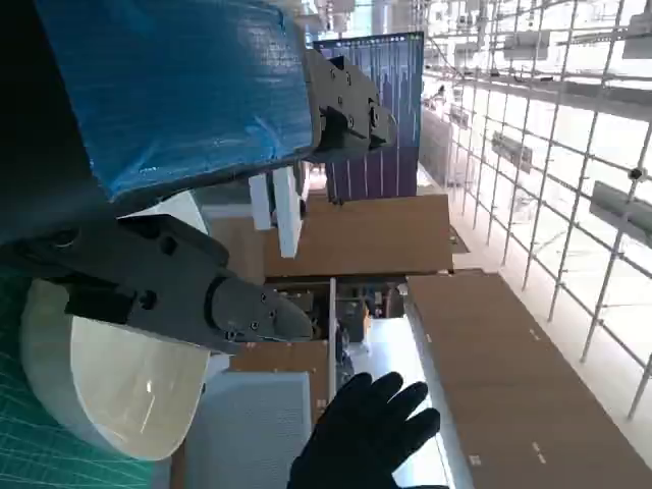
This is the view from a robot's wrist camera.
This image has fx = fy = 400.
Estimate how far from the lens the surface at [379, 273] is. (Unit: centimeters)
The depth is 417.3 centimeters.
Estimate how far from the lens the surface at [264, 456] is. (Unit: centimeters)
The depth is 117.7 centimeters.
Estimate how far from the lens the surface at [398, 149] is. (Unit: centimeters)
The depth is 150.0 centimeters.
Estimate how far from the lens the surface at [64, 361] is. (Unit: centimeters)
The depth is 24.4 centimeters.
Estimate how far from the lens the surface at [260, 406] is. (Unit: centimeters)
The depth is 117.9 centimeters.
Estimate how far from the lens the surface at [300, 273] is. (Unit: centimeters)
The depth is 422.2 centimeters.
